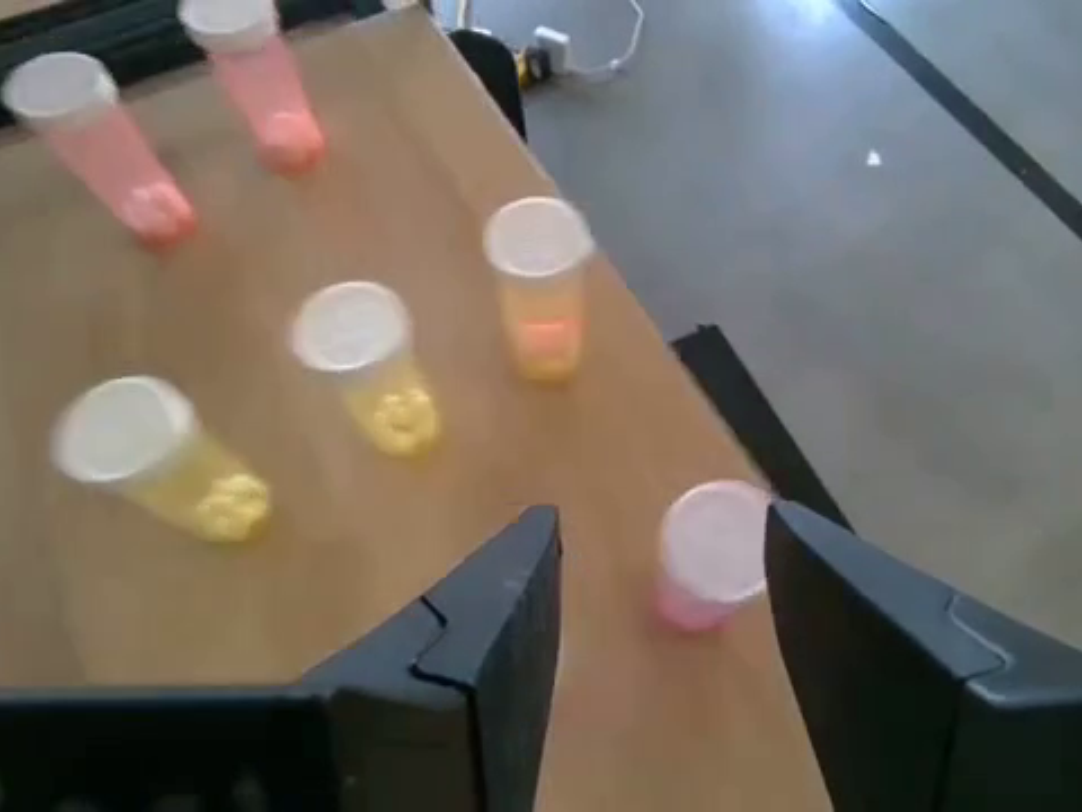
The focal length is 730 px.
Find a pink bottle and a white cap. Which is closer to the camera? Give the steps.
Pink bottle: at (57, 93), depth: about 21.0 cm
White cap: at (127, 427), depth: about 16.9 cm
Comparison: 16.9 < 21.0
Closer to the camera: white cap
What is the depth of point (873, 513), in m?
1.25
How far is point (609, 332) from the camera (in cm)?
24.9
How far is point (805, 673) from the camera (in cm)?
9.0
